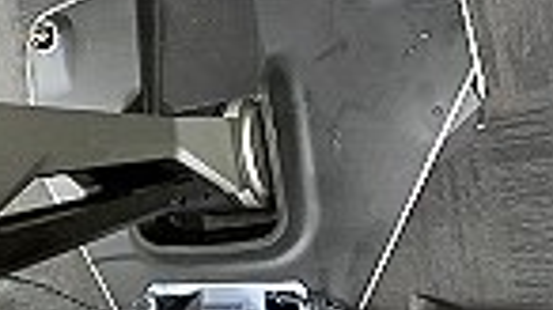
the spot at pixel 399,81/the spot at pixel 157,81 closer to camera: the spot at pixel 399,81
farther item, the spot at pixel 236,134 vs the spot at pixel 350,17: the spot at pixel 350,17
the spot at pixel 308,213 depth (from camera): 0.397 m
distance from camera to the spot at pixel 297,62: 0.415 m
the spot at pixel 304,100–the spot at pixel 297,62 distance: 0.050 m
the spot at pixel 157,81 to the spot at pixel 350,17 dist: 0.293 m
